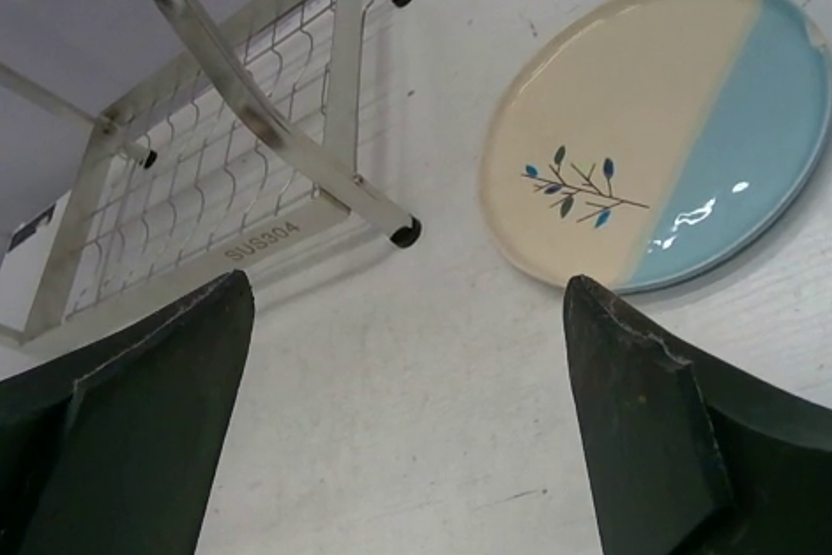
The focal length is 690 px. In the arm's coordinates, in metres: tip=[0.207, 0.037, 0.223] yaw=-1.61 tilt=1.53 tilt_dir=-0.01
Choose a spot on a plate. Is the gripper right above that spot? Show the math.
Plate: pixel (659, 133)
Where the gripper would land: (726, 499)
Offset right in the image ≈ 0.011 m (measured parallel to the ground, though from here the point appears left of the landing spot)
Offset up in the image ≈ 0.195 m
Image right, in the arm's axes = (cos(yaw), sin(yaw)) = (cos(-1.61), sin(-1.61)) = (-0.039, -0.999)
Image up, in the arm's axes = (-sin(yaw), cos(yaw)) = (0.999, -0.039)
Move = offset right · image right + offset up · image up = 0.011 · (-0.039, -0.999) + 0.195 · (0.999, -0.039) = (0.194, -0.019) m
New position = tip + move = (0.207, 0.037) + (0.194, -0.019) = (0.401, 0.018) m
Length of the move = √(0.194² + (-0.019)²) = 0.195 m
Lined up (within 0.02 m)? 0.195 ≥ 0.02, so no
